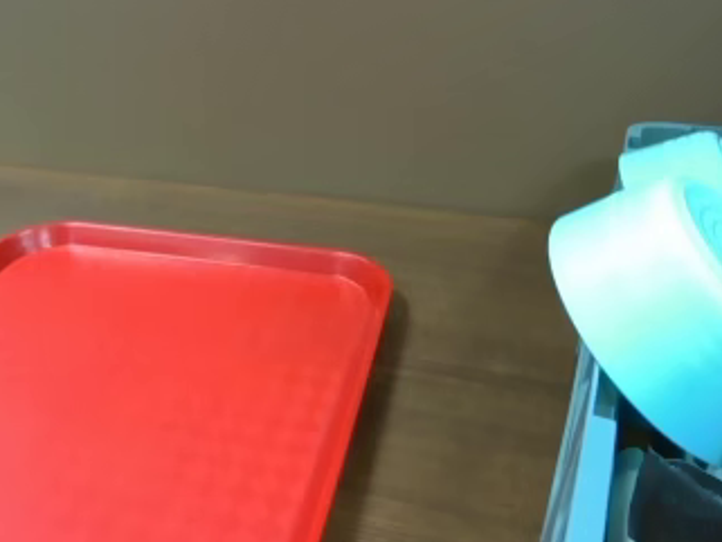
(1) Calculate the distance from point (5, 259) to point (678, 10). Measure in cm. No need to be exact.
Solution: Approx. 52 centimetres.
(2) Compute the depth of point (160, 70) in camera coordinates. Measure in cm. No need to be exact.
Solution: Approx. 63 centimetres.
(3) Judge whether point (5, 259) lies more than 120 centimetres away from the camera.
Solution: No.
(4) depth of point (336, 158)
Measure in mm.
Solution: Approx. 635 millimetres.
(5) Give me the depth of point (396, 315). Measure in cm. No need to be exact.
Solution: Approx. 48 centimetres.
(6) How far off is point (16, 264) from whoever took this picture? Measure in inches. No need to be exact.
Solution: Approx. 21 inches.
